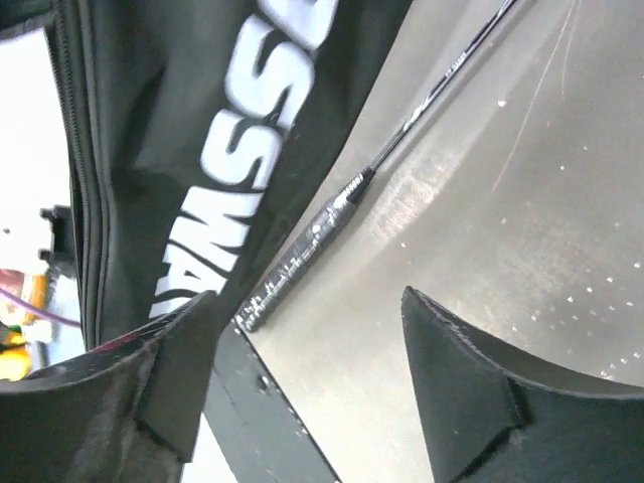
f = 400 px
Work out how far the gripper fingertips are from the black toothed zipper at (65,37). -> 14.0 cm
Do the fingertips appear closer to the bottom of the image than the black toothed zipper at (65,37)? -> yes
